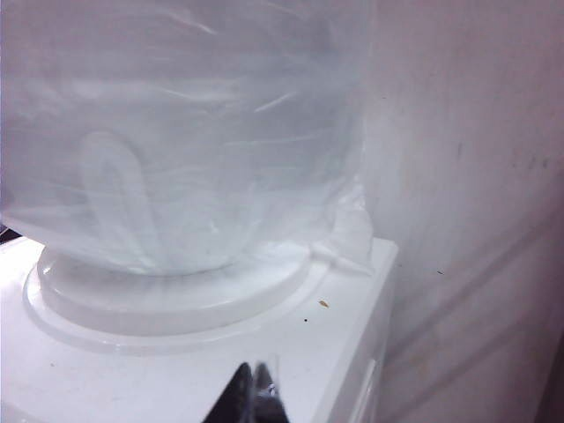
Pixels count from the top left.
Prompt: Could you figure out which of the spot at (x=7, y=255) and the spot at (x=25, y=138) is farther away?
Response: Between the spot at (x=7, y=255) and the spot at (x=25, y=138), the one lying at greater depth is the spot at (x=7, y=255).

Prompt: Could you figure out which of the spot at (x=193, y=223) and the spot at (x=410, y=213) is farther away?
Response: Between the spot at (x=193, y=223) and the spot at (x=410, y=213), the one lying at greater depth is the spot at (x=410, y=213).

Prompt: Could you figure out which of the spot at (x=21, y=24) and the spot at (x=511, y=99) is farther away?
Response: Between the spot at (x=21, y=24) and the spot at (x=511, y=99), the one lying at greater depth is the spot at (x=511, y=99).

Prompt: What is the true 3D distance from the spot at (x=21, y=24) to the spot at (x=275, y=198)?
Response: The actual distance between the spot at (x=21, y=24) and the spot at (x=275, y=198) is close to 12.3 cm.

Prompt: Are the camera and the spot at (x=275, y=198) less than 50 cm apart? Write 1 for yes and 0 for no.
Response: 1

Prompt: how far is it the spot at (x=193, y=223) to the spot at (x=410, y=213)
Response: The spot at (x=193, y=223) and the spot at (x=410, y=213) sit about 25.1 cm from each other.

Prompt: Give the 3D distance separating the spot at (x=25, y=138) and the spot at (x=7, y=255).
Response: The real-world distance between the spot at (x=25, y=138) and the spot at (x=7, y=255) is approximately 20.2 cm.

